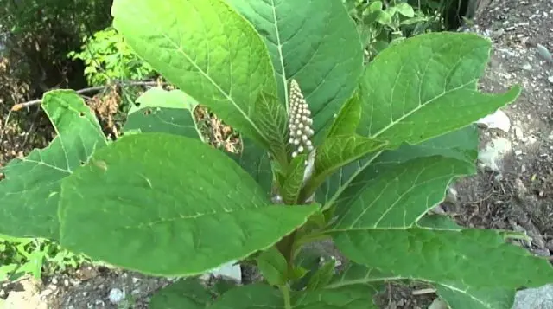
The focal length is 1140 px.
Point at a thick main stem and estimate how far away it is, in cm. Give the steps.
Location: (288, 249)
Endpoints: (287, 236), (289, 273)
Size in pixels = √((289 - 287)² + (273 - 236)²) = 37 px
Actual size ≈ 2.8 cm
Distance from the camera = focal length × actual size / size in pixels = 1140 × 2.8 / 37 = 86.3 cm
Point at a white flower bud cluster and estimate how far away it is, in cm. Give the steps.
Location: (299, 121)
Endpoints: (295, 80), (302, 152)
Size in pixels = √((302 - 295)² + (152 - 80)²) = 72 px
Actual size ≈ 5.1 cm
Distance from the camera = focal length × actual size / size in pixels = 1140 × 5.1 / 72 = 80.8 cm
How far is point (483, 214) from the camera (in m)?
1.313
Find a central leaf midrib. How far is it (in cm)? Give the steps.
Location: (377, 135)
Endpoints: (323, 208), (473, 80)
Size in pixels = √((473 - 323)² + (208 - 80)²) = 197 px
Actual size ≈ 15.1 cm
Distance from the camera = focal length × actual size / size in pixels = 1140 × 15.1 / 197 = 87.4 cm
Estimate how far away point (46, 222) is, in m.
0.812
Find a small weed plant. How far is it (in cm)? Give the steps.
Location: (111, 59)
Endpoints: (73, 51), (154, 74)
Size in pixels = √((154 - 73)² + (74 - 51)²) = 84 px
Actual size ≈ 12.9 cm
Distance from the camera = focal length × actual size / size in pixels = 1140 × 12.9 / 84 = 175.1 cm
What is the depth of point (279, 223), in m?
0.692
